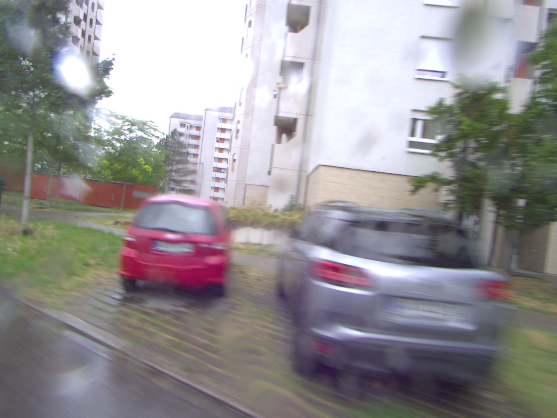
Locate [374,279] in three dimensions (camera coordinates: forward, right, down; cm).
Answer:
(279, 76, 54)

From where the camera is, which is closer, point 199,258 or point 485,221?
point 199,258

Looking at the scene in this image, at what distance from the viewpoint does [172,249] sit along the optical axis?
4.81 m

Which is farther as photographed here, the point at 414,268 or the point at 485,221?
the point at 485,221

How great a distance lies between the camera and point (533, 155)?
818 cm

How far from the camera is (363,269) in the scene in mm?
2836

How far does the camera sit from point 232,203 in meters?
27.9

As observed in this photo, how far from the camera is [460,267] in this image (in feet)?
9.45

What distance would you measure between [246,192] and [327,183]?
14.2 m

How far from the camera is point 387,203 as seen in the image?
519 inches

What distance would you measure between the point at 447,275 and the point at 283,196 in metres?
14.2

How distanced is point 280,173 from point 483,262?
46.6 ft

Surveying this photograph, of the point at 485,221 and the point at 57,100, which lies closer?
the point at 57,100

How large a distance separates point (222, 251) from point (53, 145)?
18312 mm

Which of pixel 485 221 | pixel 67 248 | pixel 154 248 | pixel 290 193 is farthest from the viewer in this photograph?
pixel 290 193

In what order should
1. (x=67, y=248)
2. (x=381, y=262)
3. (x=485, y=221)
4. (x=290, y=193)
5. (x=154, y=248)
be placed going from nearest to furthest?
(x=381, y=262)
(x=154, y=248)
(x=67, y=248)
(x=485, y=221)
(x=290, y=193)

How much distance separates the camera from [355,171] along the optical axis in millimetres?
13150

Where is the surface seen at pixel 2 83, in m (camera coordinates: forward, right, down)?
(7.02, -5.86, -2.57)

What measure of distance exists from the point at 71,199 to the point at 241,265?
89.9 ft

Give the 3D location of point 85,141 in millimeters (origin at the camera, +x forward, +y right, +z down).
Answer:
(19100, -11060, -3704)

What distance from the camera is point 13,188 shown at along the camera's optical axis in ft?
110

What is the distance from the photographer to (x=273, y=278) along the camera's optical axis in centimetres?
722

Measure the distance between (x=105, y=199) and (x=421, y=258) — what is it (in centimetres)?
3109
